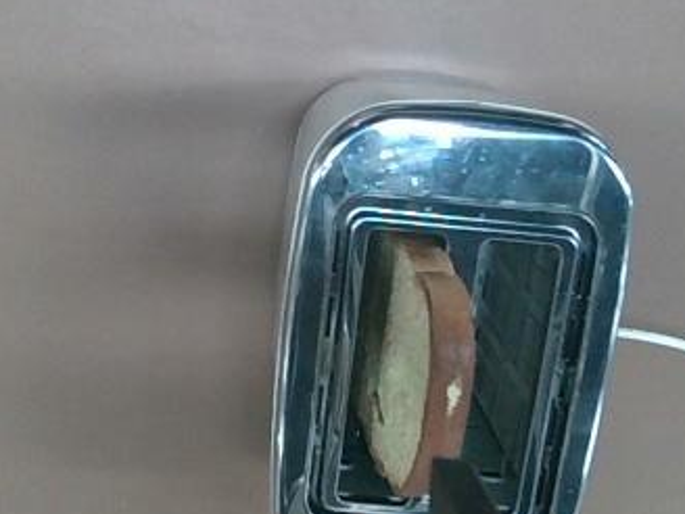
to reach the bread do the jaws go right? Yes or no?
Answer: Yes
tcp to the bread along the approach axis, how far
Answer in cm. No need to be exact. Use a full sentence.
Answer: In the gripper's forward direction, the gap from the tips to the bread measures 17 cm.
